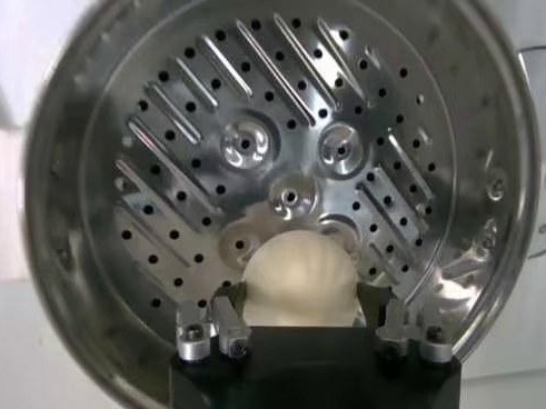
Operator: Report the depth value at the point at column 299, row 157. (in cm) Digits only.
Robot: 26.3
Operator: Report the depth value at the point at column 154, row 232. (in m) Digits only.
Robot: 0.252
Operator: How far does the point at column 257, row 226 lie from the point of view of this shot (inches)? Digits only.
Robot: 10.4
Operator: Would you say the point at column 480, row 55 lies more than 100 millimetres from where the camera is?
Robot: yep
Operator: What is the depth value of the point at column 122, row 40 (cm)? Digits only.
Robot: 20.3
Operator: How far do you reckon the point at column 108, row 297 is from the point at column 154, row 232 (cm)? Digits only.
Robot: 5.0
